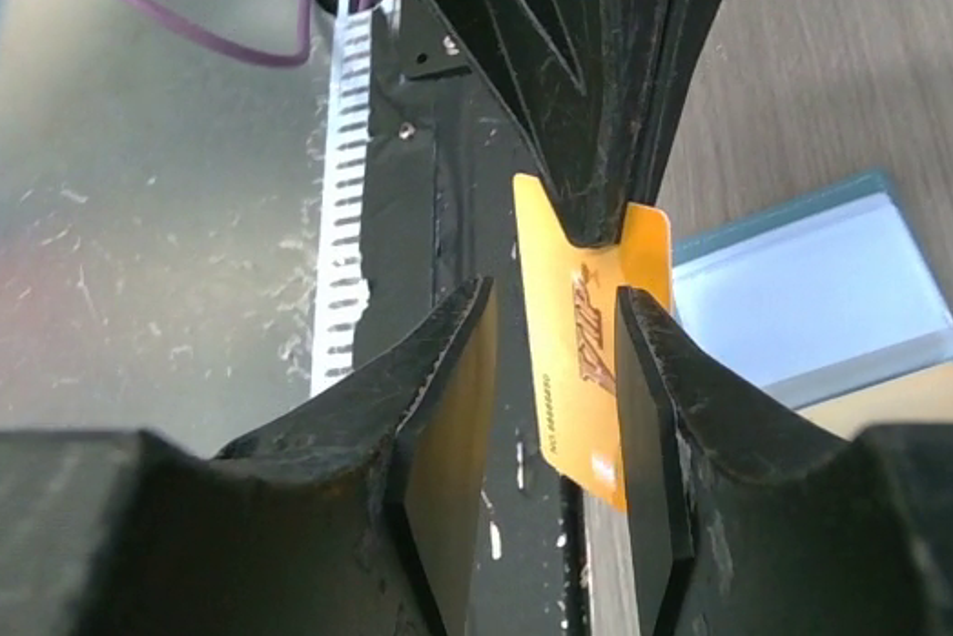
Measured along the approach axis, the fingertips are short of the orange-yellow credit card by 24 millimetres.
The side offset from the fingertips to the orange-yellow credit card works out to 5 millimetres to the right.
